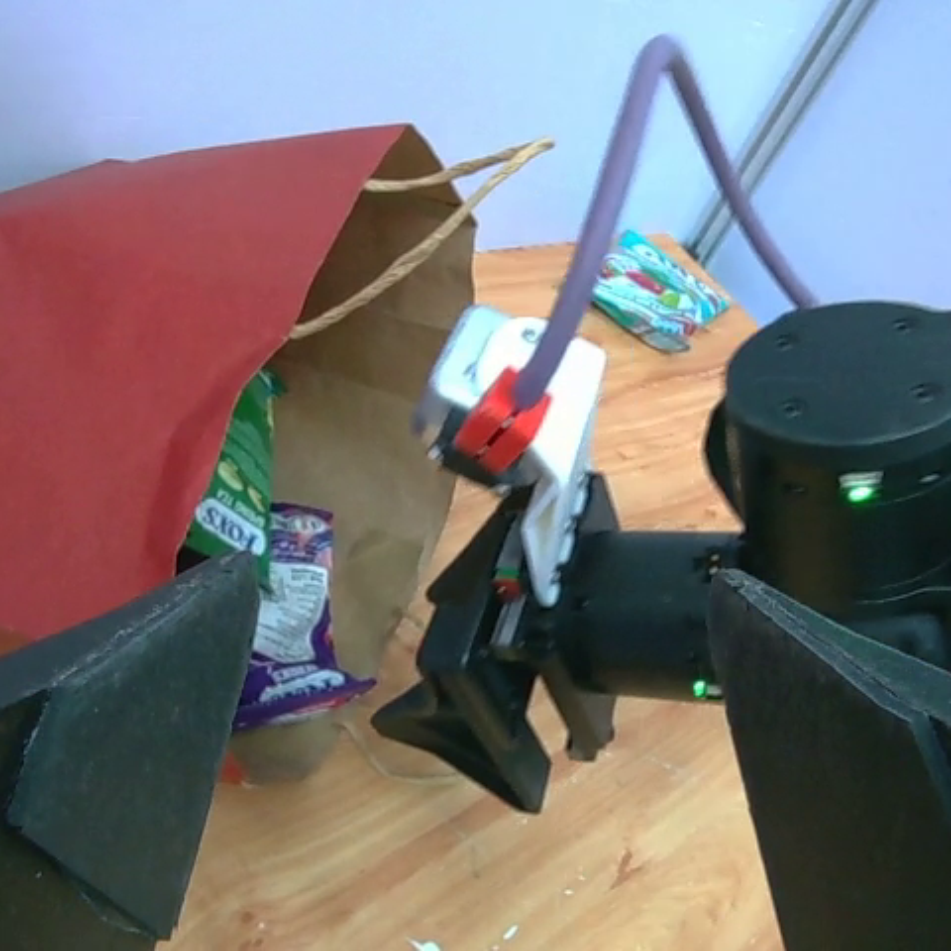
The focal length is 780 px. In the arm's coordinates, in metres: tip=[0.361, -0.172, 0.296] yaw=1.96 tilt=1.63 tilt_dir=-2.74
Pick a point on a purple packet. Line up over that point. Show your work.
Purple packet: pixel (298, 682)
Where the gripper would land: (293, 934)
Gap right in the image ~ -0.021 m
Gap up in the image ~ 0.101 m
Image right, in the arm's axes = (cos(yaw), sin(yaw)) = (cos(1.96), sin(1.96)) = (-0.379, 0.925)
Image up, in the arm's axes = (-sin(yaw), cos(yaw)) = (-0.925, -0.379)
Move = gap right * image right + gap up * image up = -0.021 * (-0.379, 0.925) + 0.101 * (-0.925, -0.379) = (-0.085, -0.058) m
Goal = tip + move = (0.361, -0.172) + (-0.085, -0.058) = (0.276, -0.230) m
Length of the move = sqrt((-0.085)**2 + (-0.058)**2) = 0.103 m
Lined up before the move (within 0.02 m)? 0.103 >= 0.02, so no
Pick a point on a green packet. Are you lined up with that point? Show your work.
Green packet: pixel (230, 516)
Where the gripper would land: (293, 934)
Gap right in the image ~ -0.073 m
Gap up in the image ~ 0.175 m
Image right, in the arm's axes = (cos(yaw), sin(yaw)) = (cos(1.96), sin(1.96)) = (-0.379, 0.925)
Image up, in the arm's axes = (-sin(yaw), cos(yaw)) = (-0.925, -0.379)
Move = gap right * image right + gap up * image up = -0.073 * (-0.379, 0.925) + 0.175 * (-0.925, -0.379) = (-0.134, -0.134) m
Goal = tip + move = (0.361, -0.172) + (-0.134, -0.134) = (0.227, -0.306) m
Length of the move = sqrt((-0.134)**2 + (-0.134)**2) = 0.190 m
Lined up (within 0.02 m)? 0.190 >= 0.02, so no
